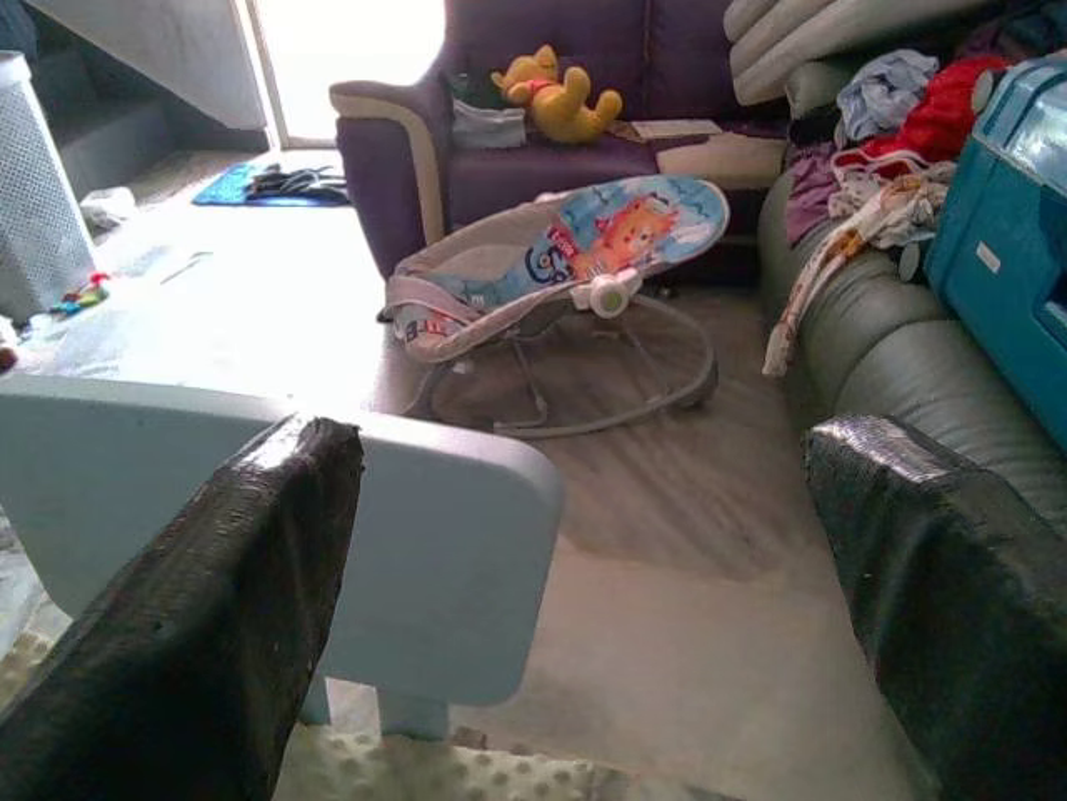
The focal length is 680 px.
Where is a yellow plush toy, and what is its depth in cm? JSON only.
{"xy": [530, 84], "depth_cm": 156.3}
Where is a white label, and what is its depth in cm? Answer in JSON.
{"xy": [991, 259], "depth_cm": 71.5}
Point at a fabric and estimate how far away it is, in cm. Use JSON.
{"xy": [876, 100], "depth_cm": 108.0}
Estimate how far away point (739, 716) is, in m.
0.870
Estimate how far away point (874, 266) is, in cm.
92.0
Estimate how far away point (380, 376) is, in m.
1.438
